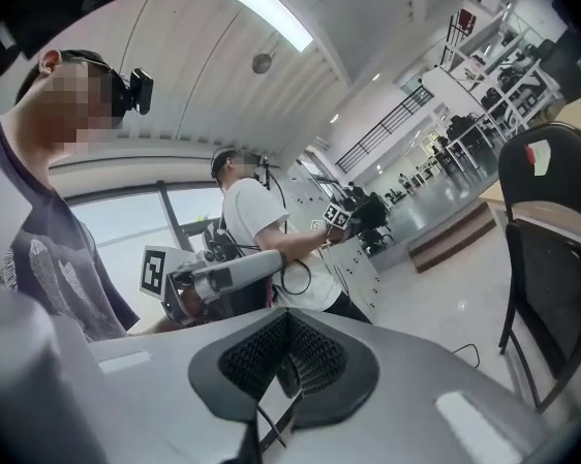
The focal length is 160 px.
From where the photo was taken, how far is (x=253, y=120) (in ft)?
6.151

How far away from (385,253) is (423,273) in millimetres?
856

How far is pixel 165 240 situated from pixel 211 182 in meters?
1.104

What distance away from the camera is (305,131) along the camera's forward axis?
8.244ft

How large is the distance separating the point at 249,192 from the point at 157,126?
5.516 feet

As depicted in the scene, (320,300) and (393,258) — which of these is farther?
(393,258)

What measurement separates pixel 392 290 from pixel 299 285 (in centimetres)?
178.7

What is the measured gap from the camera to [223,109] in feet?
4.815

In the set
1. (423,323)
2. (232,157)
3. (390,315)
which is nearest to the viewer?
(232,157)

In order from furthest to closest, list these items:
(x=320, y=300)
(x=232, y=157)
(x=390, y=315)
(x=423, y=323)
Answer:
(x=390, y=315) → (x=423, y=323) → (x=232, y=157) → (x=320, y=300)

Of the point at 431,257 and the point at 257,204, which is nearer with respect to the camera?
the point at 257,204

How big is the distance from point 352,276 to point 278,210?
4.350 ft

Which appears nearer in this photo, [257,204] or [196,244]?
[257,204]

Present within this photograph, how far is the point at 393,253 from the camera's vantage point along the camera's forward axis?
224.7 cm

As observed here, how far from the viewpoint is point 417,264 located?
64.09 inches

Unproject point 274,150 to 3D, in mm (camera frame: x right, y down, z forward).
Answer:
(-300, -1539, 2735)

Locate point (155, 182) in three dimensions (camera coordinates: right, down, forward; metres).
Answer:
(-1.545, -0.565, 1.415)

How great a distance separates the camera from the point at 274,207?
1.744 feet

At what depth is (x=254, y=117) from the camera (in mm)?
1832

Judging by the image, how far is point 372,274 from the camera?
75.22 inches

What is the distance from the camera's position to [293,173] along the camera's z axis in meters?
3.285

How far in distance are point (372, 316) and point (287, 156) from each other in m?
2.927

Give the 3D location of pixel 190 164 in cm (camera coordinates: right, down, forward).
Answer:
(-117.3, -78.9, 157.0)
